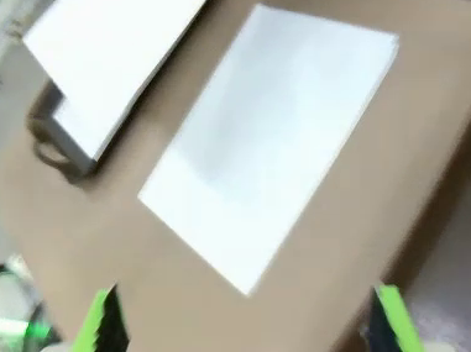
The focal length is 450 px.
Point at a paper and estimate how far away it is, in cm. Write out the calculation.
Pixel: (272, 119)
Edges: (193, 247), (333, 21)
Size in pixels = √((333 − 193)² + (247 − 21)²) = 266 px
Actual size ≈ 30.2 cm
Distance = focal length × actual size / size in pixels = 450 × 30.2 / 266 = 51.1 cm
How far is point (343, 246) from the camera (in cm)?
38.6
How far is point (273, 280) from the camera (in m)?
0.41
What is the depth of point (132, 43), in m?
0.36
